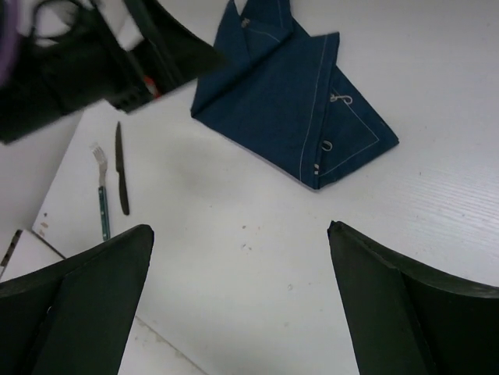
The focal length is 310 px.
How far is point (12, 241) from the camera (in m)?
0.725
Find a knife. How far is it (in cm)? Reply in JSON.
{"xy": [120, 166], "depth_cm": 61.6}
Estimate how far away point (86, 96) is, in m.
0.261
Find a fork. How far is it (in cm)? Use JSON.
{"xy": [97, 151], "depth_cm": 66.4}
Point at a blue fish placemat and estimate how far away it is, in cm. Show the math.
Pixel: (283, 101)
Endpoints: (263, 156), (336, 33)
Apparent span = sqrt((336 - 263)^2 + (156 - 33)^2) = 143 px
Real span ≈ 21.4 cm
Depth = focal length * real span / apparent span = 310 * 21.4 / 143 = 46.4 cm
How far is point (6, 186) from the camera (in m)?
0.678
